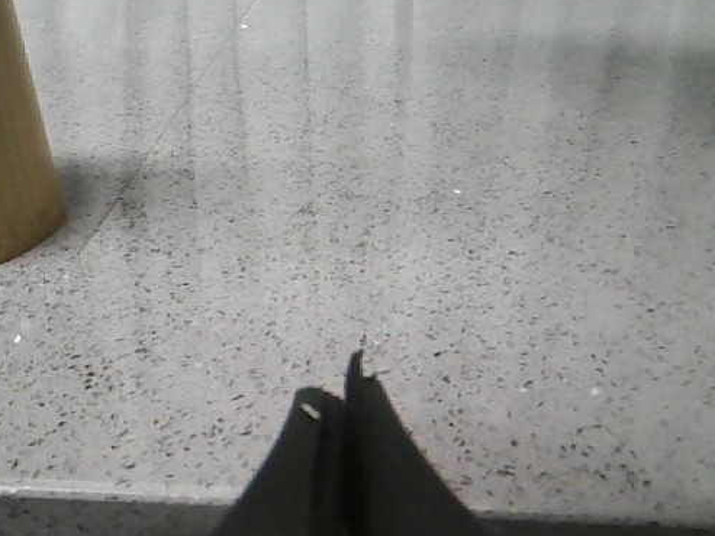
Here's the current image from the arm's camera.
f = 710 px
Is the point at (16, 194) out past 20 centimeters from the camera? yep
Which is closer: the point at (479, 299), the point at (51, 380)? The point at (51, 380), it seems.
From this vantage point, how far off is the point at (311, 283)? Roughly 25.5 centimeters.
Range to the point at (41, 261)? It's roughly 26.8 centimeters from the lens.
